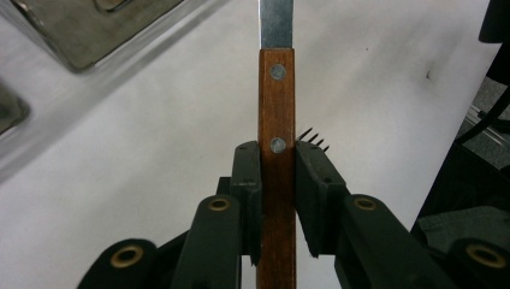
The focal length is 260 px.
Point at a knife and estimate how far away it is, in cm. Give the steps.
Location: (277, 104)
Opposite edges: (259, 144), (294, 144)
Span in pixels = 294 - 259 = 35 px
Real span: about 1.2 cm
Distance = focal length * real span / span in pixels = 260 * 1.2 / 35 = 8.9 cm
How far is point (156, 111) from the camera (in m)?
0.181
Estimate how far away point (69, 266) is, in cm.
14.2
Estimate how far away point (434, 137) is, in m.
0.215
